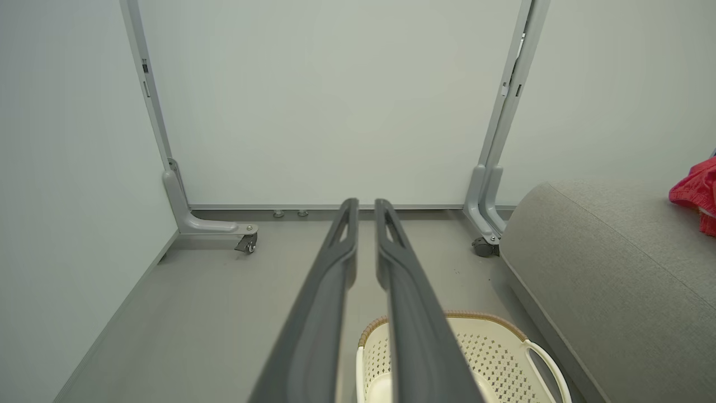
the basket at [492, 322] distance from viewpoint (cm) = 49
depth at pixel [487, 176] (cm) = 93
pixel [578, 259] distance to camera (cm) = 48
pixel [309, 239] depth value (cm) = 89
